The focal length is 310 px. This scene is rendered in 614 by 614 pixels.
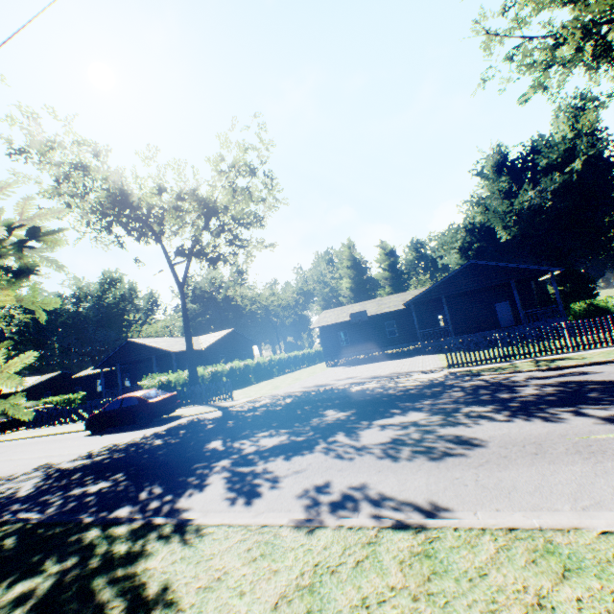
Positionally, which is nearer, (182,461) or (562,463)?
(562,463)

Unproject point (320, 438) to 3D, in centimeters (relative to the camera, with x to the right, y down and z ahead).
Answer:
(33, 314, 730)

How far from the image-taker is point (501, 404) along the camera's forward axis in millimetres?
7312

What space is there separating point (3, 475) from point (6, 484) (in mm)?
1752

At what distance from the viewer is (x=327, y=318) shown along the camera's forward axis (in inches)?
1355

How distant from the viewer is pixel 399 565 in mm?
2705

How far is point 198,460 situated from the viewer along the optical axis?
24.6 feet

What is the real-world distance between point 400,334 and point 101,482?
27.6m

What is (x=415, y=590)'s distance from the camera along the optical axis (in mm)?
2412

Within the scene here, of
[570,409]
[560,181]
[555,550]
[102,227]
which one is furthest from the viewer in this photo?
[560,181]

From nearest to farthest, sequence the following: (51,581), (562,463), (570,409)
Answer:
(51,581), (562,463), (570,409)

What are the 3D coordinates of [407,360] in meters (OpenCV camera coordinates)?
(7.83, 4.16, 23.98)

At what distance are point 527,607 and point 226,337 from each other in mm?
38357

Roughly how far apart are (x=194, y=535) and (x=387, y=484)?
2674mm

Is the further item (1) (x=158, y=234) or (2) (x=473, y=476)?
(1) (x=158, y=234)

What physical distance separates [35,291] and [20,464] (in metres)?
12.3

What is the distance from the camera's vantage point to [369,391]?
1245cm

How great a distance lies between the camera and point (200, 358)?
34.8 metres

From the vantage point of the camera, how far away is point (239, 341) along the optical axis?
4103 centimetres

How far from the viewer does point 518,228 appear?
35.0 metres

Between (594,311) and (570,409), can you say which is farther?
(594,311)

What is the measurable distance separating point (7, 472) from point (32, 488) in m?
4.03

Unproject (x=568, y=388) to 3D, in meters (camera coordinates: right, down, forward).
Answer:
(6.53, 2.02, 7.67)
